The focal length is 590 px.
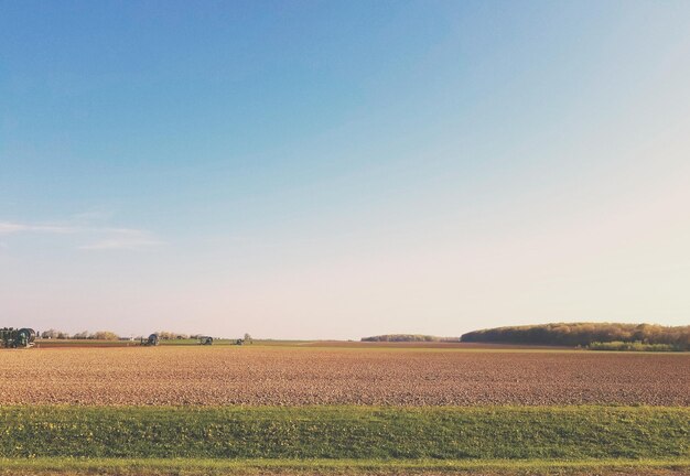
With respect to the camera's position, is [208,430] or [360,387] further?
[360,387]

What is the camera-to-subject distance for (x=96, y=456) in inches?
781

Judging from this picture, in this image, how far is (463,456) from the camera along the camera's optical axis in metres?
20.8

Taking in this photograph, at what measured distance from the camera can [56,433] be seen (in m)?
22.2

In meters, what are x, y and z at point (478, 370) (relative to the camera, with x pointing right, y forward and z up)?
(13.00, 56.78, -12.89)

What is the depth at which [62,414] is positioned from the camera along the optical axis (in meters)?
25.0

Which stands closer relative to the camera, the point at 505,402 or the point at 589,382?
the point at 505,402

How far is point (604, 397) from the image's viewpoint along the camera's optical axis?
36156mm

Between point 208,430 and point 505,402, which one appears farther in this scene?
point 505,402

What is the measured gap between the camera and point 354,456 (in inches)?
809

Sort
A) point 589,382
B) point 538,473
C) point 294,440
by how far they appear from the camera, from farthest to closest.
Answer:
point 589,382 → point 294,440 → point 538,473

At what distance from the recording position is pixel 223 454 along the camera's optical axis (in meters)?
20.5

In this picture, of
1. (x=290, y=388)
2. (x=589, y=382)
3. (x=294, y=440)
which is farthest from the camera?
(x=589, y=382)

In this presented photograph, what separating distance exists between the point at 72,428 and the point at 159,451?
452 centimetres

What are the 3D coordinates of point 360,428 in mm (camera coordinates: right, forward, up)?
(645, 23594, -7668)

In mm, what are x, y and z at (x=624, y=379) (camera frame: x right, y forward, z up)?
(23656, 49531, -11991)

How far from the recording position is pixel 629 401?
33.9 metres

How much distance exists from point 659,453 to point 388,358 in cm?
5838

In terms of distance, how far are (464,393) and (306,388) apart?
33.4ft

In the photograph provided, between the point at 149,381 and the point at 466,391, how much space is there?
22.1 meters

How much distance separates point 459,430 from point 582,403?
1196 centimetres

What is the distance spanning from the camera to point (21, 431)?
22.3 meters

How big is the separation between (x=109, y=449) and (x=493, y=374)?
39.0m
